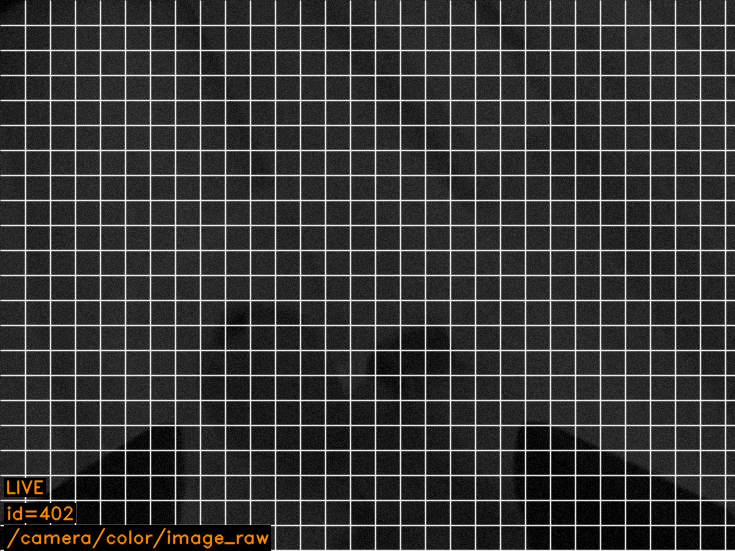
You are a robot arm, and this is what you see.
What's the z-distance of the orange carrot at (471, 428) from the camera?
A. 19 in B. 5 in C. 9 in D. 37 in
C. 9 in

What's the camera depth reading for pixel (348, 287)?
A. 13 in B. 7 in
A. 13 in

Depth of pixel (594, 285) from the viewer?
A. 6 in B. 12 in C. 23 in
B. 12 in

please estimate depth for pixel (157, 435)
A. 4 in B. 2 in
A. 4 in

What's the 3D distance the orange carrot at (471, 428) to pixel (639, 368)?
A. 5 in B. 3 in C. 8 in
B. 3 in

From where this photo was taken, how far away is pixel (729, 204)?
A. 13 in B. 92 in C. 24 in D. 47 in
A. 13 in

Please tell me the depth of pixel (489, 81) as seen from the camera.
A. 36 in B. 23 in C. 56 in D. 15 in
D. 15 in

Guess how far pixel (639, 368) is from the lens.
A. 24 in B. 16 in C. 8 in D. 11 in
D. 11 in

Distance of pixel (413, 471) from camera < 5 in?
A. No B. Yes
A. No

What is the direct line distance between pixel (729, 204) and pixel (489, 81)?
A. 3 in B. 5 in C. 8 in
B. 5 in

